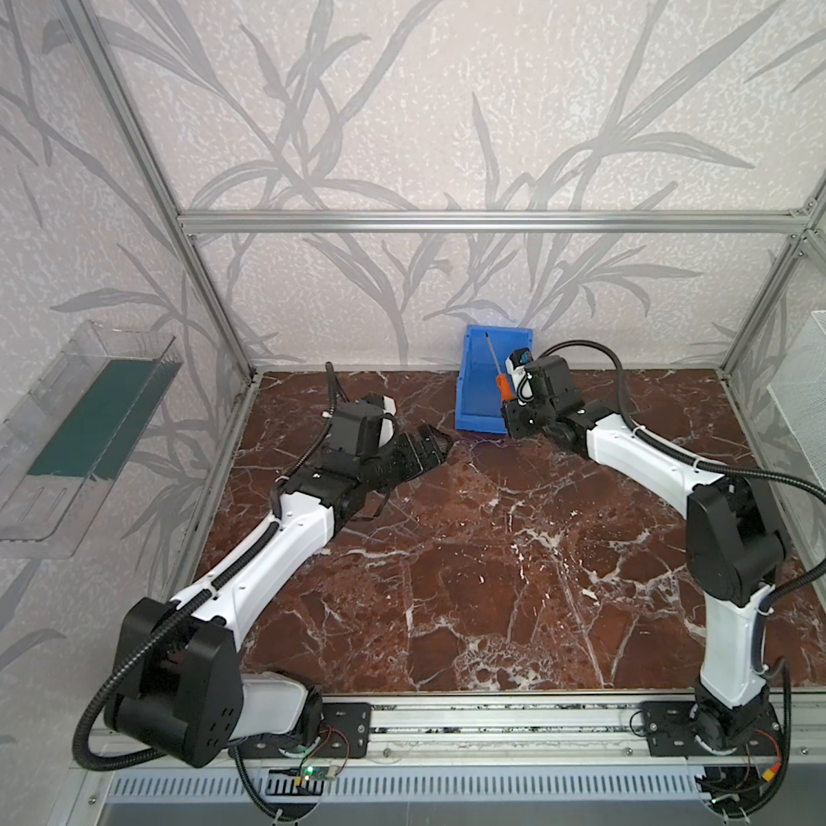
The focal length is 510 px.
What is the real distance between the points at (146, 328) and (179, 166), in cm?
29.1
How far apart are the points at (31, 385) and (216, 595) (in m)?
0.452
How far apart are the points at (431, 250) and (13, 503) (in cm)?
77.8
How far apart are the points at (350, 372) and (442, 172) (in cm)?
52.9
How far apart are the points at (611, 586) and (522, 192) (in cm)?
73.7
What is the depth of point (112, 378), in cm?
77.1
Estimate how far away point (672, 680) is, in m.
0.809
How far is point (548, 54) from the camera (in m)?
0.778
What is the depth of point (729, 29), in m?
0.756
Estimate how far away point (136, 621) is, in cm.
42.3
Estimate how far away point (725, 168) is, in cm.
91.3
